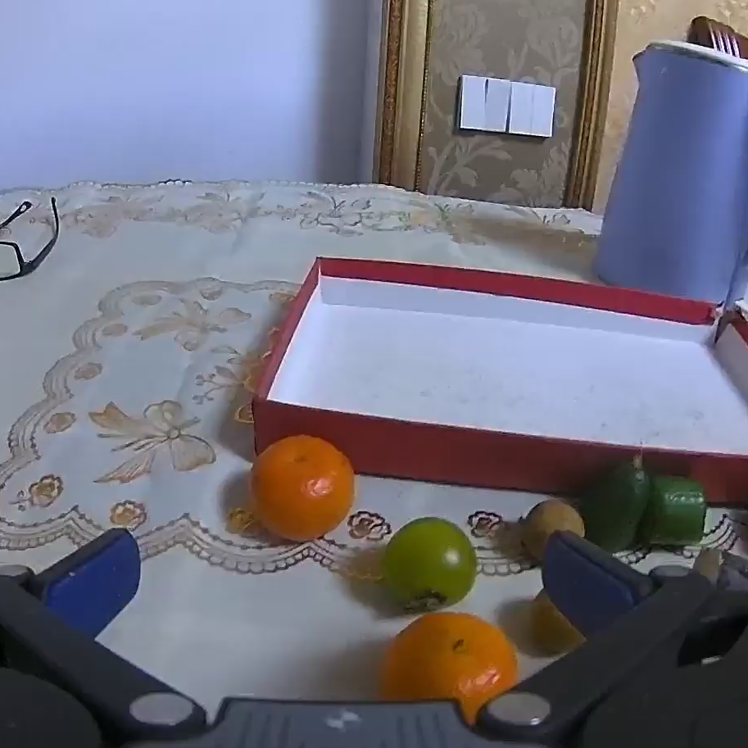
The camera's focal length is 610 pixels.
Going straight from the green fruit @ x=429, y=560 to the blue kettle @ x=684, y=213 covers 394 mm.
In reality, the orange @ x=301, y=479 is 41 mm wide.
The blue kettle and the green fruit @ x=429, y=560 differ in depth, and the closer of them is the green fruit.
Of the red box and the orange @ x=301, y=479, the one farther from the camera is the red box.
